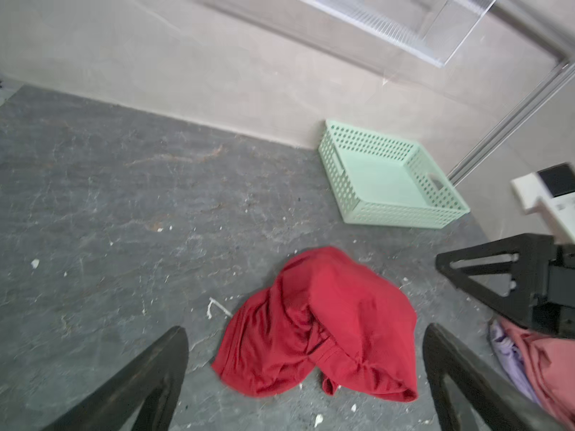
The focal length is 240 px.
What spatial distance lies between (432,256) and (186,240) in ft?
1.692

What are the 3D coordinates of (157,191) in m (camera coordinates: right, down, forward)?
(-0.212, -0.038, 0.417)

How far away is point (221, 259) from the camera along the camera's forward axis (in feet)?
1.251

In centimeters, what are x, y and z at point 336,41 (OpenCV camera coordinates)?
(10.2, -33.3, 47.4)

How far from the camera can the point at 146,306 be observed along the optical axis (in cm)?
31.8

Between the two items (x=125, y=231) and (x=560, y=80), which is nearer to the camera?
(x=125, y=231)

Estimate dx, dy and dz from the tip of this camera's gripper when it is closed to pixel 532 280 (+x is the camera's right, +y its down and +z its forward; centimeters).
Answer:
(19.4, 0.3, 8.8)

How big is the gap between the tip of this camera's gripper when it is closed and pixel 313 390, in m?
0.277

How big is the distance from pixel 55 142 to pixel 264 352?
44.6cm

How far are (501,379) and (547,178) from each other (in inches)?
9.99

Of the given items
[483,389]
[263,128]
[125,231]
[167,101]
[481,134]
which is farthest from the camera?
[481,134]

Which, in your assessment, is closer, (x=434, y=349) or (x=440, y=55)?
(x=434, y=349)

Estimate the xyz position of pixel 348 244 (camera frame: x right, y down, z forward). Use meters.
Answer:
(0.124, 0.053, 0.480)

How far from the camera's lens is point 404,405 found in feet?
1.102

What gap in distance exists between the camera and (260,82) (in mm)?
523

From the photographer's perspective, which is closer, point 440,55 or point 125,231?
point 125,231

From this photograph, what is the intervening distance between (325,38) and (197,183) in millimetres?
367

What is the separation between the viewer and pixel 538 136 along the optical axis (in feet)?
1.974

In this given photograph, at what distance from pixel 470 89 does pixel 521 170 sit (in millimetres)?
278

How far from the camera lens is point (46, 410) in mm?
247

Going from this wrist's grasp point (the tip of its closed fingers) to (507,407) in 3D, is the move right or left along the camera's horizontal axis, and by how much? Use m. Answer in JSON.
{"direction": "right", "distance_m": 0.046}

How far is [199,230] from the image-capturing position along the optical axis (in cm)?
39.9

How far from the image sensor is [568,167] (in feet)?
0.662

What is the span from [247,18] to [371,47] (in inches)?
10.04

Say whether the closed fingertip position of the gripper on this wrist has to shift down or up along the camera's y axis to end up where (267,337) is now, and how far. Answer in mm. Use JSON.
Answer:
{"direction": "down", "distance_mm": 93}

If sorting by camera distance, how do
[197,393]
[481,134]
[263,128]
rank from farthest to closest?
[481,134] > [263,128] > [197,393]

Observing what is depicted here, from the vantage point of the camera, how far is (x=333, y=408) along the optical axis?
312 millimetres
